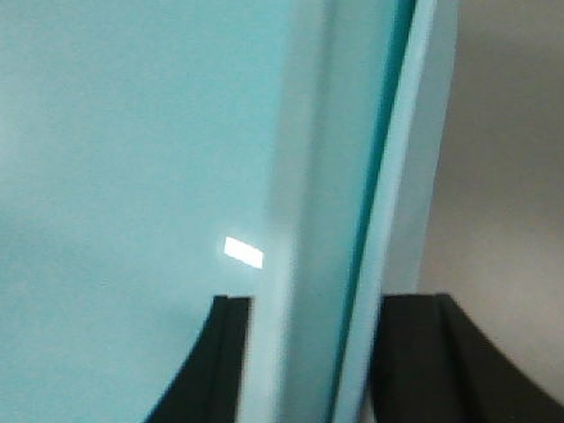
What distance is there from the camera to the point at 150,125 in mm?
192

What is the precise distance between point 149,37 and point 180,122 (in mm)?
26

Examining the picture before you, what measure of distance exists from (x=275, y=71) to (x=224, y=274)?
0.209ft

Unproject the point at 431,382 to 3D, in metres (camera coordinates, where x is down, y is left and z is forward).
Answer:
(0.024, -0.021, 0.092)

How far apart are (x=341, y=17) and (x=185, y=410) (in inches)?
2.16

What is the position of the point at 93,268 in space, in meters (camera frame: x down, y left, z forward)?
(0.017, 0.056, 0.200)

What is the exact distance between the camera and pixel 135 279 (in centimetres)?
19.8

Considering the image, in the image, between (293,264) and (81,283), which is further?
(81,283)

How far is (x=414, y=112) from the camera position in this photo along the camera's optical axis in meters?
0.115

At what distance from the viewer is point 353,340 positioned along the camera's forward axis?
0.103 metres

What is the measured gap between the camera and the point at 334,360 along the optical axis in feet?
0.339

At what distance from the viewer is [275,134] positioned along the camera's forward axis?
19.2cm

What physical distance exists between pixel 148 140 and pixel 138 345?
0.206ft

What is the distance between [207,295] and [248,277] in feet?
0.043

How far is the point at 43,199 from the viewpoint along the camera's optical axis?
0.652 ft

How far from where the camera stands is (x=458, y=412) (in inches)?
3.42

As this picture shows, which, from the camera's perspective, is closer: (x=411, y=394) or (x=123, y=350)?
(x=411, y=394)

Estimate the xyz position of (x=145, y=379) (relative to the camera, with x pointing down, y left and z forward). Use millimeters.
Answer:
(52, 42, 208)

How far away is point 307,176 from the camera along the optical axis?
0.272 feet

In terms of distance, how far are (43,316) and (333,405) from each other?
132 millimetres

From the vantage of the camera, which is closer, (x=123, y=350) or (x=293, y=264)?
(x=293, y=264)
